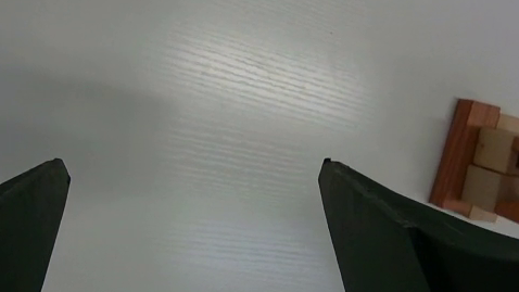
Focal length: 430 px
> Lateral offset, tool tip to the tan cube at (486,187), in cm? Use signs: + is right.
+21.5
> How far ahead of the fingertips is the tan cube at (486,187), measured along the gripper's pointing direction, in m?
0.080
